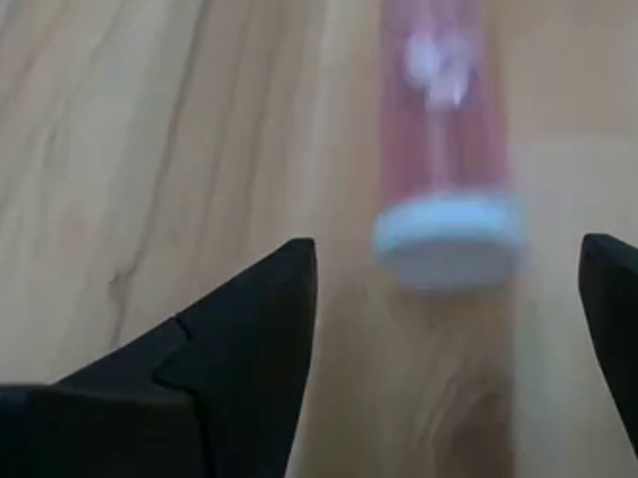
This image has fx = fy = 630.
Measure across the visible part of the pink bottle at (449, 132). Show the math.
Physical size ~ 2.7 cm
Edges: (380, 132), (504, 132)
Apparent size = 504 - 380 = 124 px
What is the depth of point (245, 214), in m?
0.131
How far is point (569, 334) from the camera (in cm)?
11.5
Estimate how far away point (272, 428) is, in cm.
8.1
